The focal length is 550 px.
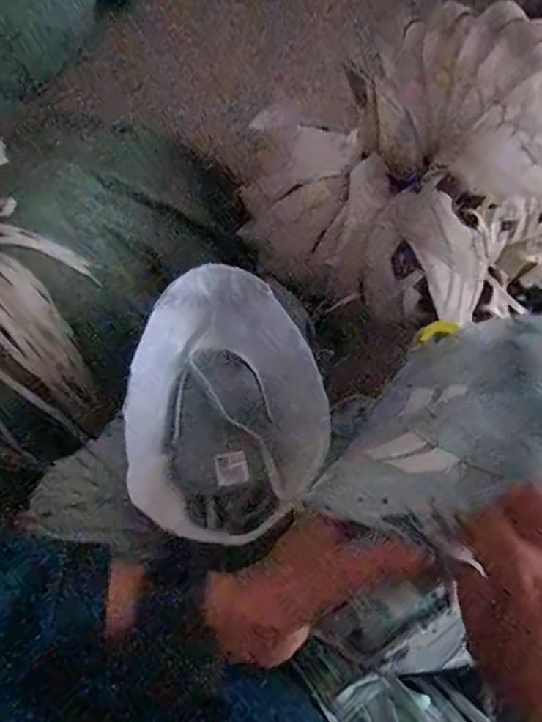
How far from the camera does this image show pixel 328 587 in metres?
0.349

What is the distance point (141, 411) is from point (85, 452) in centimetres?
9.9

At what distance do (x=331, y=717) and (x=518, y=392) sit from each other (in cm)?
25.8

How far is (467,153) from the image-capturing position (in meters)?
0.664

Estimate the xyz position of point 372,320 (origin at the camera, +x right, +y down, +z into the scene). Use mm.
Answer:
(116, -46, 629)

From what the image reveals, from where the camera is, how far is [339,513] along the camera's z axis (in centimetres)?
36.0

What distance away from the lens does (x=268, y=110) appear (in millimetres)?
725

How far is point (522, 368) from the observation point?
1.366 ft

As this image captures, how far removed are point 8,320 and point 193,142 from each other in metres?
0.328

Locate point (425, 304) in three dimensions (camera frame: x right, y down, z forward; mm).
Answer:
(170, -62, 605)

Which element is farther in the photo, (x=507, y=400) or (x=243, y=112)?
(x=243, y=112)

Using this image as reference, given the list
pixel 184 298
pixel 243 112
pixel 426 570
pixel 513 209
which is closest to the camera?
pixel 426 570

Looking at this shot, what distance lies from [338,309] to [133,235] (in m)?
0.292

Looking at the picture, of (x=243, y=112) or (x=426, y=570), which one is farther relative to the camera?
(x=243, y=112)

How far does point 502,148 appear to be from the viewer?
25.72 inches

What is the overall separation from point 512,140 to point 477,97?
0.242ft

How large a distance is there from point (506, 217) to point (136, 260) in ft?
1.527

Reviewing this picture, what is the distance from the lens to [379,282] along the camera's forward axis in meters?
0.629

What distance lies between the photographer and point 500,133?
2.149 feet

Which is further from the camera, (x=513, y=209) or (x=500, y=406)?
(x=513, y=209)

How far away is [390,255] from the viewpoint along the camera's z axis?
24.44 inches

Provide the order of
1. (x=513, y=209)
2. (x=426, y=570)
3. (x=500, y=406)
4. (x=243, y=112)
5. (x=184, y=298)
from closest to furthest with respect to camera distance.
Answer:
(x=426, y=570) < (x=500, y=406) < (x=184, y=298) < (x=513, y=209) < (x=243, y=112)

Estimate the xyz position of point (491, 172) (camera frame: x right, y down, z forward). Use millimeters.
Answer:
(261, -224, 653)
